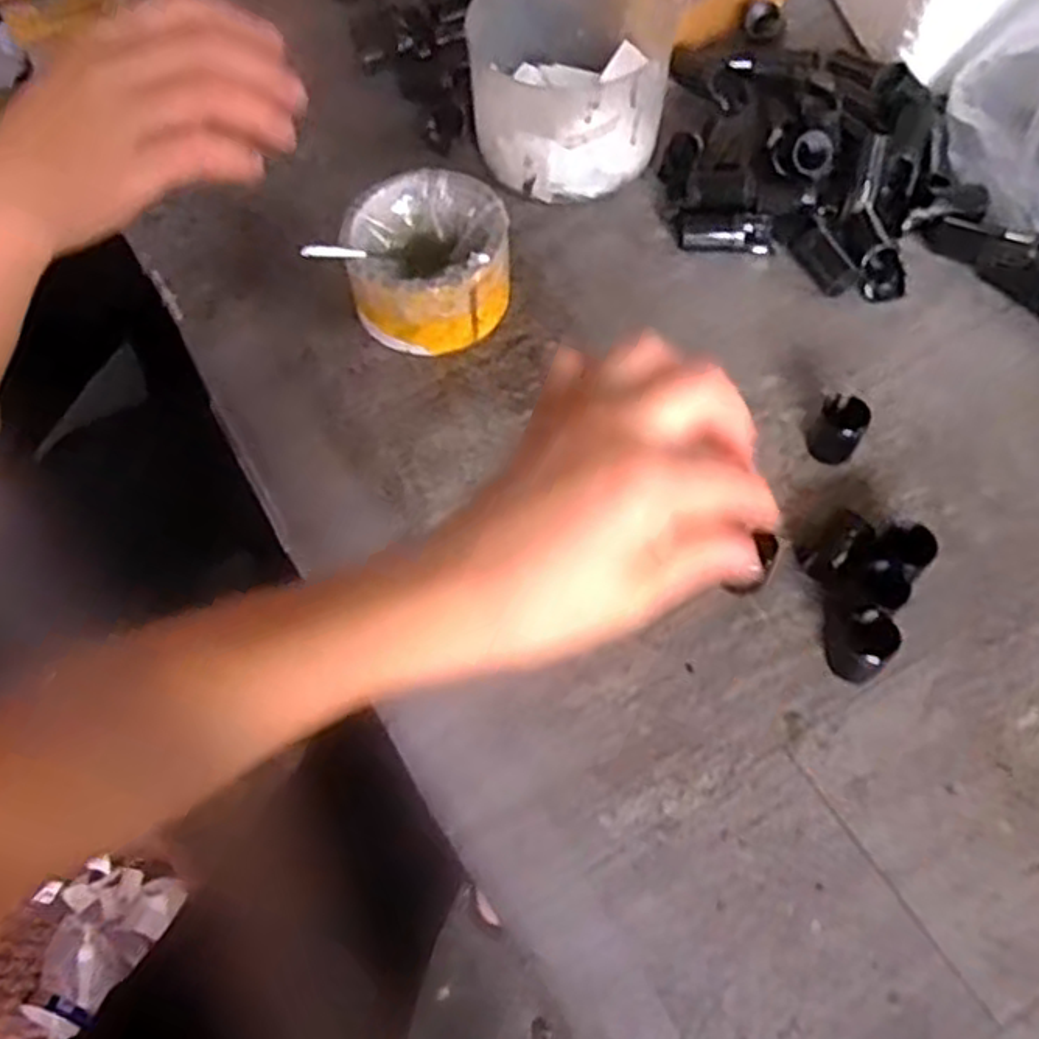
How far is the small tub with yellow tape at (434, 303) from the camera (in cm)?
48.3
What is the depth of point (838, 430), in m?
0.420
